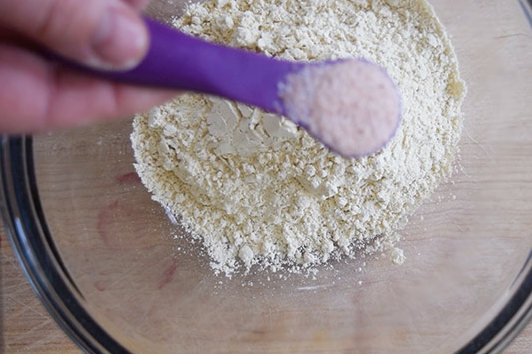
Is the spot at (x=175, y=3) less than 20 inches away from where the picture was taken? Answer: yes
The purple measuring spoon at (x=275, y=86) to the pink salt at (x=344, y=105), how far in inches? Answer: approximately 0.7 inches
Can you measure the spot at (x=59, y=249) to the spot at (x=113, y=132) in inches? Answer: approximately 1.4 inches
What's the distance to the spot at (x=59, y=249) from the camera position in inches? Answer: approximately 10.1 inches
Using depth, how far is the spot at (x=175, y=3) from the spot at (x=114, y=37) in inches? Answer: approximately 2.7 inches
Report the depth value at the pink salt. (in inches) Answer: approximately 9.0 inches
